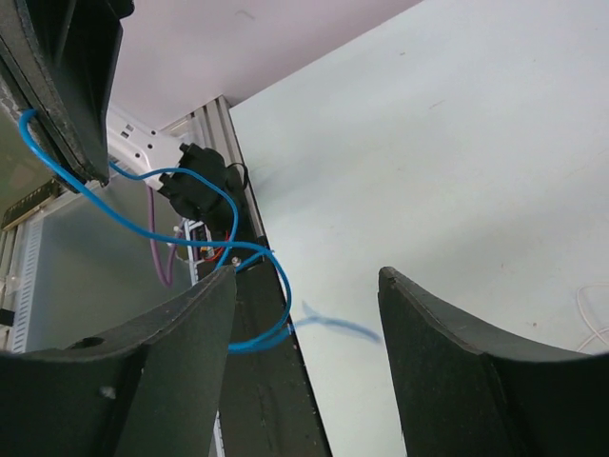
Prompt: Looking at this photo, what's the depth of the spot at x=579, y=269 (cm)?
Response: 39 cm

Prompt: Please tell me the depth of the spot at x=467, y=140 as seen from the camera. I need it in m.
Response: 0.51 m

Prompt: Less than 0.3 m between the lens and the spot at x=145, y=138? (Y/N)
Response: N

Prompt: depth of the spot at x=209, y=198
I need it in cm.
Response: 49 cm

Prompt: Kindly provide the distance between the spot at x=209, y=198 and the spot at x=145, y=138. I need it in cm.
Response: 11 cm

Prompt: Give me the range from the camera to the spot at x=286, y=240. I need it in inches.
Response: 21 in

